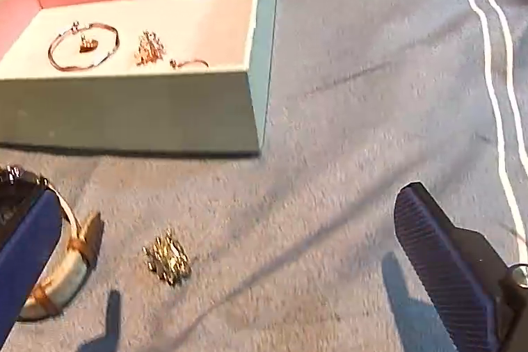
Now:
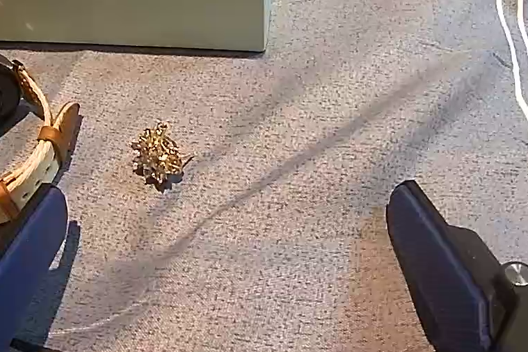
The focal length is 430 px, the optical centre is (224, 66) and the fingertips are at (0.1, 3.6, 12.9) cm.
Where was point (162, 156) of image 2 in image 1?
[172, 258]
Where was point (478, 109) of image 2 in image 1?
[457, 193]
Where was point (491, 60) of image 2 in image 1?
[474, 141]
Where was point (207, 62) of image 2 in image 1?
[210, 166]
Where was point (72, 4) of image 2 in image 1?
[88, 118]
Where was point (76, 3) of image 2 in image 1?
[92, 117]
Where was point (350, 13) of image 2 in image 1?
[340, 107]
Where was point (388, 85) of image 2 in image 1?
[370, 183]
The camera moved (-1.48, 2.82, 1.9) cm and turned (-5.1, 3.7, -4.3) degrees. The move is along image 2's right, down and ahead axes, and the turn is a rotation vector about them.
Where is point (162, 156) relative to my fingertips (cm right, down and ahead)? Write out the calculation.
In image 1: (172, 258)
Lens distortion: too large to triangulate
Depth ≈ 13.0 cm
Right of the camera = (x - centre x) × depth / focal length = (162 - 224) × 13.0 / 430 = -1.9 cm
Down from the camera = (y - centre y) × depth / focal length = (156 - 66) × 13.0 / 430 = 2.7 cm
From the fingertips = (right, down, depth) - fingertips = (-1.9, 2.7, 13.0) - (0.1, 3.6, 12.9) = (-2.0, -0.9, 0.1) cm
If I closed now, would that point be between the fingertips? maybe
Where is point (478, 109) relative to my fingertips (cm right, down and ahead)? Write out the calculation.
In image 1: (457, 193)
Lens distortion: large, but it mostly cancels out here
Corrected for the turn = (457, 193) rotated by (5.1, -3.7, 4.3) degrees = (409, 164)
Disparity in x = 409 - 478 = -69 px
Pixels from centre = 409 - 224 = 185 px
Depth = (focal length × move right - pixels from centre × move ahead) / disparity = (430 × (-1.48) - 185 × 1.9) / (-69) = (-636.4 - 351.5) / (-69) = -987.9 / (-69) = 14.3 cm
Right of the camera ≈ 9.7 cm
Down from the camera ≈ 1.7 cm
From the fingertips = (right, down, depth) - fingertips = (9.7, 1.7, 14.3) - (0.1, 3.6, 12.9) = (9.6, -1.9, 1.4) cm
If I closed now, would that point be between the fingertips? no
